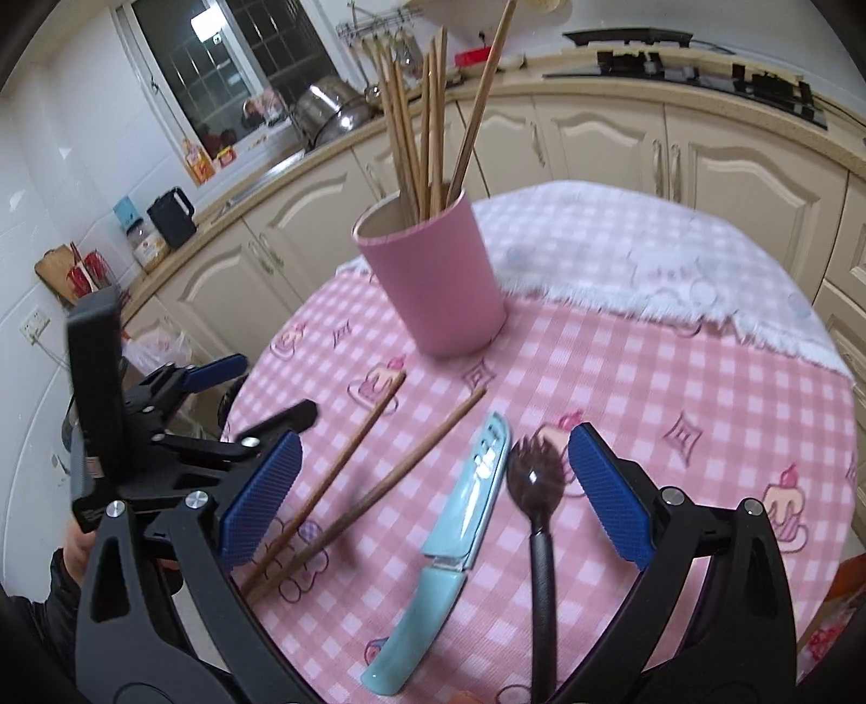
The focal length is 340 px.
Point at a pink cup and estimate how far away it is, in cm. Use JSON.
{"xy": [435, 275], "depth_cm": 20.4}
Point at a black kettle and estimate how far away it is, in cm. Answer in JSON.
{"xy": [172, 215], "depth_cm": 94.3}
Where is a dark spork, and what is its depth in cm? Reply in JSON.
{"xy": [538, 519], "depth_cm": 15.2}
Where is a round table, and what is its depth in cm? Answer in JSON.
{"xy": [677, 281], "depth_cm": 21.4}
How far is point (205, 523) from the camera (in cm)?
5.7
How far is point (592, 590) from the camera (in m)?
0.11
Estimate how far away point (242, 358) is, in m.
0.24
